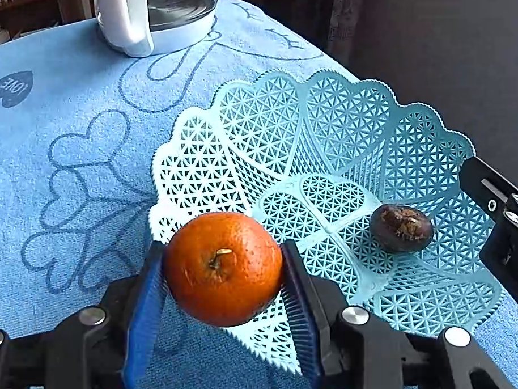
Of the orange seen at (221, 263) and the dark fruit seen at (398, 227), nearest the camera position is the orange.
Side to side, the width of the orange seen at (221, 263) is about 4 cm.
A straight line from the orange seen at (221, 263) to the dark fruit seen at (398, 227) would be 13 cm long.
